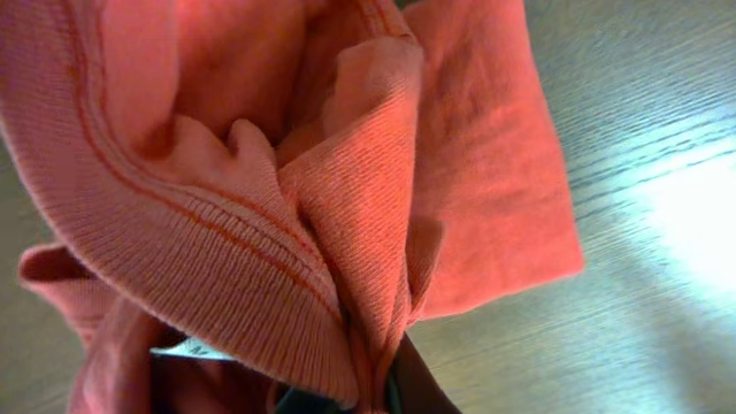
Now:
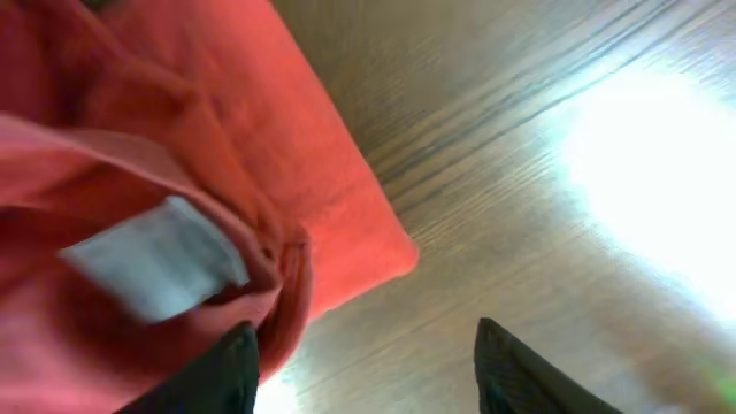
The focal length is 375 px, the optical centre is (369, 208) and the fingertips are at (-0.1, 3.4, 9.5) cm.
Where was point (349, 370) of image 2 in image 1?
[472, 358]
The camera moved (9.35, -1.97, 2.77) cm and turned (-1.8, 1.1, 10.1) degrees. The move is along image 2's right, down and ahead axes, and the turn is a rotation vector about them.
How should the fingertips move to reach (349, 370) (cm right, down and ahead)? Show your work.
Match in image 1: (472, 358)
Lens distortion: small
Corrected for the turn = (472, 358) rotated by (1.8, -1.1, -10.1) degrees = (486, 324)
Shift in x = 486 − 349 = 137 px
Pixels from centre = 486 − 369 = 117 px
Depth = (focal length × move right − pixels from centre × move ahead) / shift = (375 × 9.35 − 117 × 2.77) / 137 = (3506.25 − 324.09) / 137 = 3182.16 / 137 = 23.2 cm
Right of the camera = (x − centre x) × depth / focal length = (349 − 369) × 23.2 / 375 = -1.2 cm
Down from the camera = (y − centre y) × depth / focal length = (370 − 208) × 23.2 / 375 = 10.0 cm
From the fingertips = (right, down, depth) − fingertips = (-1.2, 10.0, 23.2) − (-0.1, 3.4, 9.5) = (-1.1, 6.6, 13.7) cm
Between the fingers? no
